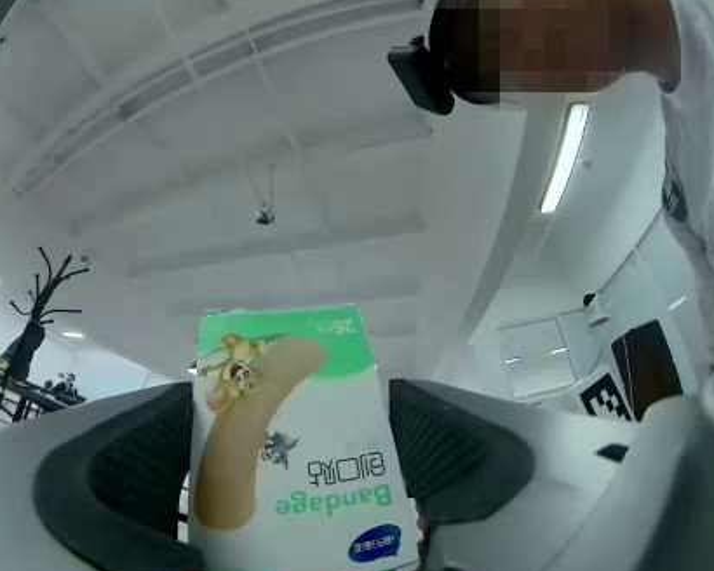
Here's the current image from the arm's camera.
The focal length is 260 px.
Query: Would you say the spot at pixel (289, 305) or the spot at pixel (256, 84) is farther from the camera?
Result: the spot at pixel (289, 305)
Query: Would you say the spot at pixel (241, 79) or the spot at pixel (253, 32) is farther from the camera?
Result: the spot at pixel (241, 79)
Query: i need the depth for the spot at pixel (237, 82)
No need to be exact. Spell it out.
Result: one hundred twenty-three centimetres
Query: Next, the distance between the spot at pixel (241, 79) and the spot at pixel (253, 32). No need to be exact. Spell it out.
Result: thirty-one centimetres
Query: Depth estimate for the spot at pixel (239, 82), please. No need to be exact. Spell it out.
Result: one hundred twenty-four centimetres
